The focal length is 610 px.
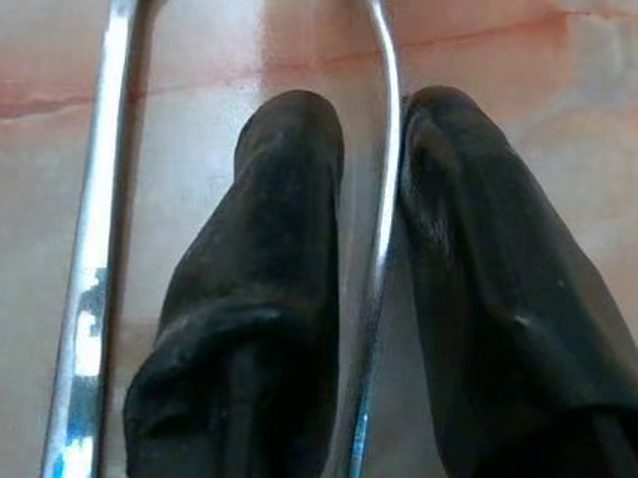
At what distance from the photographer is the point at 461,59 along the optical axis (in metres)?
0.115

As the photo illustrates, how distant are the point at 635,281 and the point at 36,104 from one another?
11.3 centimetres

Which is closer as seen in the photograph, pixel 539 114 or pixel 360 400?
pixel 360 400

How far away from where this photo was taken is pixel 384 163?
11.1cm

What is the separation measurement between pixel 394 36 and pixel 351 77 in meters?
0.013

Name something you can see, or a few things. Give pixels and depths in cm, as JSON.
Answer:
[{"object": "fork", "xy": [115, 105], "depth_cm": 9.9}]

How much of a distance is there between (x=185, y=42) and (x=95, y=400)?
6.1cm

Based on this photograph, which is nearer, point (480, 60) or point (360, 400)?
point (360, 400)

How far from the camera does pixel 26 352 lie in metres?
0.093

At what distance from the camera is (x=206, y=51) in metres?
0.105

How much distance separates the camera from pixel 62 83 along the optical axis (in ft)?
0.330

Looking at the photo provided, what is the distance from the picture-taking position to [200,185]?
10.0 cm

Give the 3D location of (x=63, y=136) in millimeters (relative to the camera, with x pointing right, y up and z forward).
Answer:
(-42, 17, 99)

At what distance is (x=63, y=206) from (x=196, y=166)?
0.070 ft

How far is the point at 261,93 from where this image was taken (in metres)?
0.106

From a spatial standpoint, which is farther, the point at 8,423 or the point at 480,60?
the point at 480,60

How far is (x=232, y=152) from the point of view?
10.3cm

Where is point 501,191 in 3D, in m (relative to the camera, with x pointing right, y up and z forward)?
(0.022, 0.006, 0.070)
